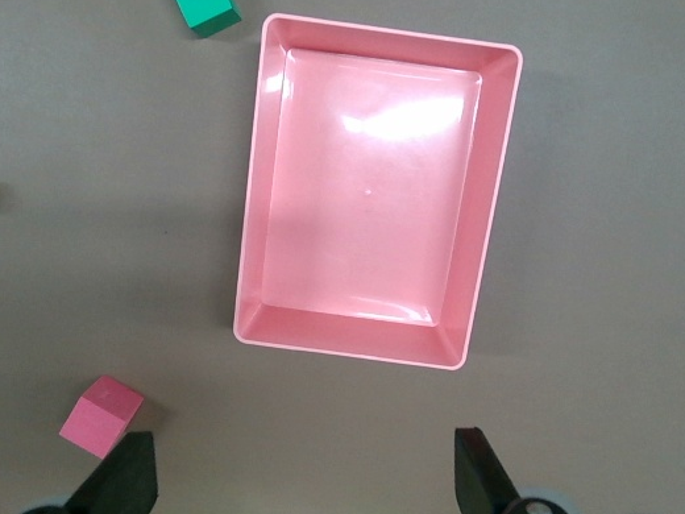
How far away does the surface at (629, 96) sit from the point where this was shot? Give it in cm. Roughly is fine.
Answer:
57
The surface at (664, 46) or the surface at (472, 472), farther from camera?
Answer:
surface at (664, 46)
If I'm looking through this camera, how far away is the surface at (136, 218)? Give it in cm. Roughly is fine.
Answer:
60
How far off is the surface at (411, 268) from whoever took this picture? Give it in cm. Roughly is fine.
Answer:
61
i need the depth for the surface at (571, 258)
Give it in cm. Roughly is fine.
Answer:
61
how far away is the surface at (635, 261) from the camera in this shot
Give it in cm. Roughly is fine.
Answer:
61
The surface at (635, 261) is how far from the surface at (411, 268)? Give it in cm. Roughly is fine.
Answer:
27
